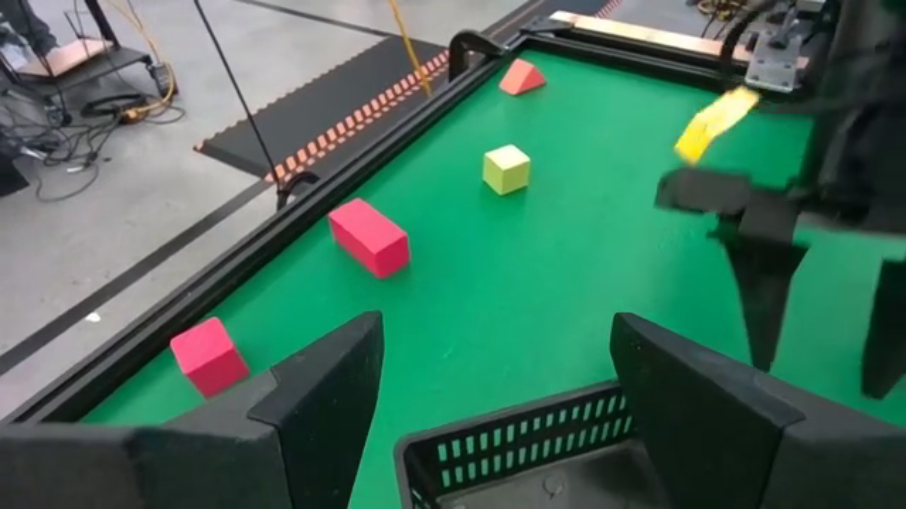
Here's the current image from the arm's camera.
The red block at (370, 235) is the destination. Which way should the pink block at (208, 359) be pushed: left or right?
Right.
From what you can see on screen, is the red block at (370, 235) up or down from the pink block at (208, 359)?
Up.
